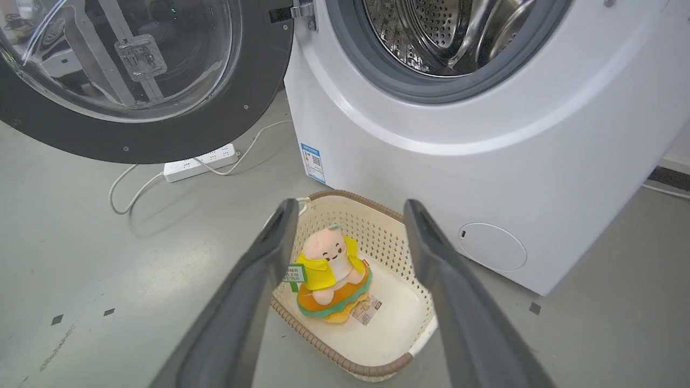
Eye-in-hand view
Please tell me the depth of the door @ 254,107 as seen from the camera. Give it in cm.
48.9 cm

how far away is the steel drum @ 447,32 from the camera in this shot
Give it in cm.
66.9 cm

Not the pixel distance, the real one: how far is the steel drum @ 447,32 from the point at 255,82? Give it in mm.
515 mm

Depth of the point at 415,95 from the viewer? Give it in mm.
422 mm

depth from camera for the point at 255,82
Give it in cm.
46.6 cm

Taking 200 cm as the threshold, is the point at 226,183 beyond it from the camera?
no

